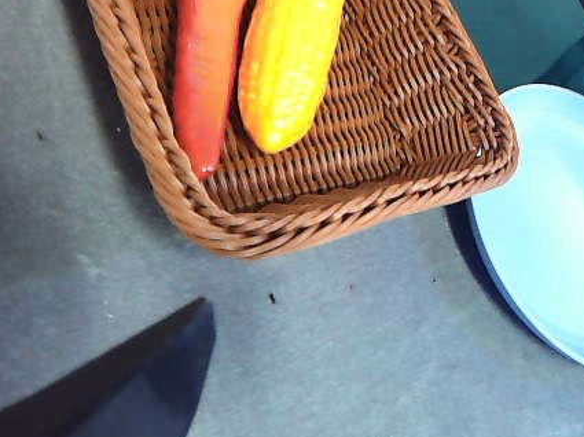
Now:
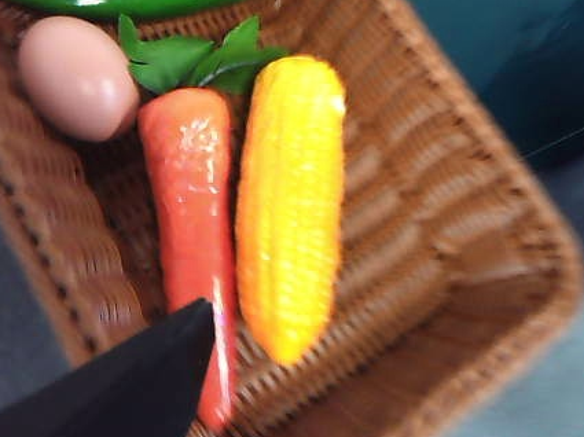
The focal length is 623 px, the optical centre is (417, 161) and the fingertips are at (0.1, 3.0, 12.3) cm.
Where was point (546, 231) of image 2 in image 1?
[498, 114]
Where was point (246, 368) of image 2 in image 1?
[227, 163]
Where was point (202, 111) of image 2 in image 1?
out of view
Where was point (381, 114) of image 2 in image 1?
[373, 12]
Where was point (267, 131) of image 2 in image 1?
out of view
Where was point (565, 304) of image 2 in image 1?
[505, 164]
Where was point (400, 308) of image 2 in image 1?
[360, 163]
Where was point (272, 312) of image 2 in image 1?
[270, 98]
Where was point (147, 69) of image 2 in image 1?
out of view
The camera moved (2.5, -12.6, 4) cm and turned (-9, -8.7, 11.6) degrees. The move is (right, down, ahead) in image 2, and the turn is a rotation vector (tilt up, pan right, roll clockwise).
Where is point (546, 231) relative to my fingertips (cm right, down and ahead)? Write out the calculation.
Match in image 1: (498, 114)
Lens distortion: small
Without the rotation = (498, 114) rotated by (9, 8.7, -11.6) degrees = (578, -15)
Shift in y = -15 - 231 = -246 px
Pixels from centre = -15 - 161 = -176 px
Depth = (focal length * move down - pixels from centre * move ahead) / shift = (623 * (-12.6) - (-176) * 4) / (-246) = (-7849.8 - (-704)) / (-246) = -7145.8 / (-246) = 29.0 cm
Right of the camera = (x - centre x) * depth / focal length = (546 - 417) * 29.0 / 623 = 6.0 cm
Down from the camera = (y - centre y) * depth / focal length = (231 - 161) * 29.0 / 623 = 3.3 cm
From the fingertips = (right, down, depth) - fingertips = (6.0, 3.3, 29.0) - (0.1, 3.0, 12.3) = (5.9, 0.3, 16.7) cm
Would the fingertips close on that exact spot? no
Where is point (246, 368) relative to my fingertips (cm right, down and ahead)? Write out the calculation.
Match in image 1: (227, 163)
Lens distortion: small
Without the rotation = (227, 163) rotated by (9, 8.7, -11.6) degrees = (319, 94)
Shift in y = 94 - 368 = -274 px
Pixels from centre = 94 - 161 = -67 px
Depth = (focal length * move down - pixels from centre * move ahead) / shift = (623 * (-12.6) - (-67) * 4) / (-274) = (-7849.8 - (-268)) / (-274) = -7581.8 / (-274) = 27.7 cm
Right of the camera = (x - centre x) * depth / focal length = (246 - 417) * 27.7 / 623 = -7.6 cm
Down from the camera = (y - centre y) * depth / focal length = (368 - 161) * 27.7 / 623 = 9.2 cm
From the fingertips = (right, down, depth) - fingertips = (-7.6, 9.2, 27.7) - (0.1, 3.0, 12.3) = (-7.7, 6.2, 15.4) cm
Would the fingertips close on that exact spot? no
